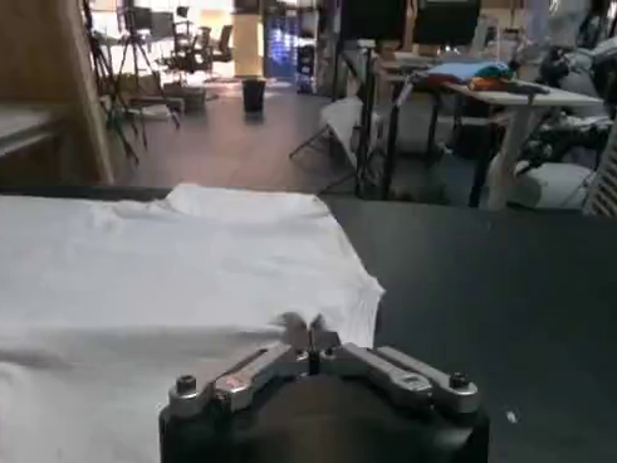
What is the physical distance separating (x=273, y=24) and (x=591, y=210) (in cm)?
584.2

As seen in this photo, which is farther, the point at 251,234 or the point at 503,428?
the point at 251,234

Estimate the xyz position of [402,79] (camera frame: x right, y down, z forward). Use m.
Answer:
(0.480, -0.774, 2.126)

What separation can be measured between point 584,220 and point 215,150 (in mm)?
3607

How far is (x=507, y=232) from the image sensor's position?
1.577 ft

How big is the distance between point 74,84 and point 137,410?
101.0 cm

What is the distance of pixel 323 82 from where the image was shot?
629.8 centimetres

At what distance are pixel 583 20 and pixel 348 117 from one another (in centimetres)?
163.6

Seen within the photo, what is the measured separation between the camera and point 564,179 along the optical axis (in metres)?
2.648

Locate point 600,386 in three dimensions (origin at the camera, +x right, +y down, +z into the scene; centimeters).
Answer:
(19.6, 10.4, 28.0)

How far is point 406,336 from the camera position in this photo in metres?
0.315

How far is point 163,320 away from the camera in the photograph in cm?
31.4

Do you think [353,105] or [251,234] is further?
[353,105]

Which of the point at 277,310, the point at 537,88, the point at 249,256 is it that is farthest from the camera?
the point at 537,88

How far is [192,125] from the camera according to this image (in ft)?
15.364

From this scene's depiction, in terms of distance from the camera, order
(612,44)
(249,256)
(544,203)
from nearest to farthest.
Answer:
(249,256) < (612,44) < (544,203)

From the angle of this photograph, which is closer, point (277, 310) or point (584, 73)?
point (277, 310)

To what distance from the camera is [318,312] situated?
12.86 inches

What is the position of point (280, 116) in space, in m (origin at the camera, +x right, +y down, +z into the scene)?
(-0.356, -1.444, 5.167)

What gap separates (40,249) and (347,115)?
3.259 meters

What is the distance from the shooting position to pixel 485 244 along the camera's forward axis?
1.478 ft

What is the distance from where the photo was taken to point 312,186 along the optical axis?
119.75 inches

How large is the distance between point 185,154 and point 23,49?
8.368 ft
